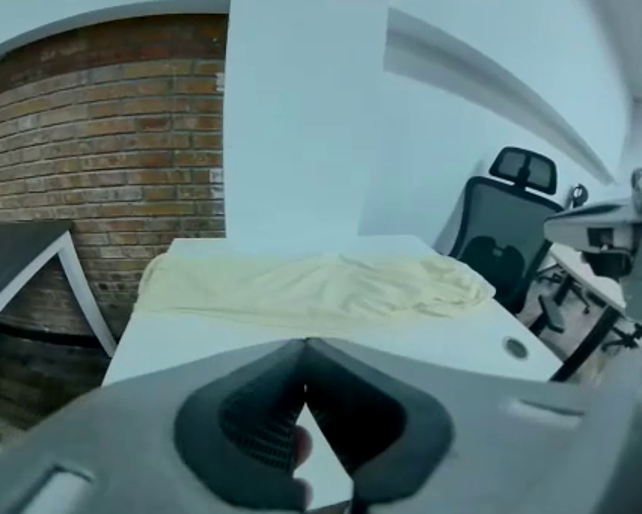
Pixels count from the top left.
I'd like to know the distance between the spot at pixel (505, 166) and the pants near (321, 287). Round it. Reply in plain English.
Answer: 117 cm
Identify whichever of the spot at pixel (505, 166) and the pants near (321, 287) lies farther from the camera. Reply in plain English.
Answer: The spot at pixel (505, 166) is more distant.
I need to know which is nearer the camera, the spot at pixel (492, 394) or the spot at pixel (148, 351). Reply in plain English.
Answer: I'd say the spot at pixel (492, 394).
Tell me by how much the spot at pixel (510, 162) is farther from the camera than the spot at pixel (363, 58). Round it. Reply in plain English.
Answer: The spot at pixel (510, 162) is 46 cm farther back.
